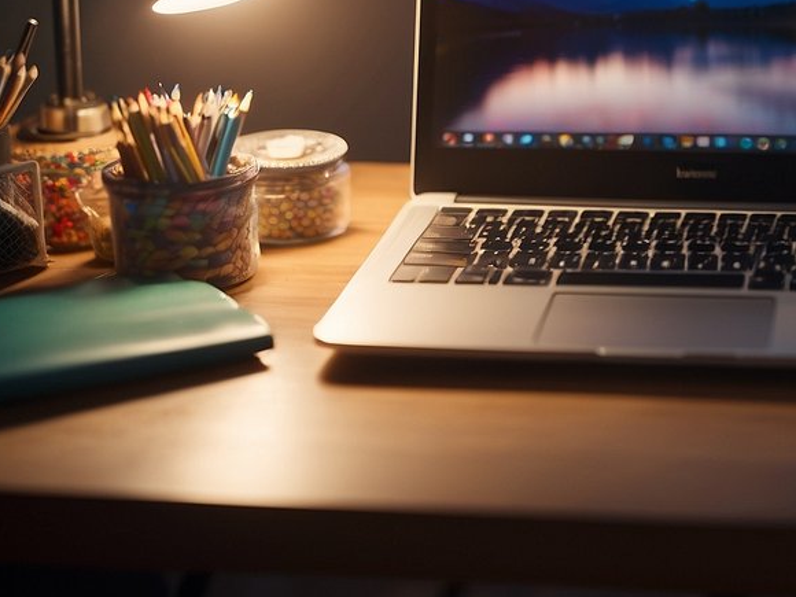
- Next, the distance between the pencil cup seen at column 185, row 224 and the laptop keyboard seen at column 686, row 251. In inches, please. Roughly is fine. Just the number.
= 10
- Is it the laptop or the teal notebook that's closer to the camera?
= teal notebook
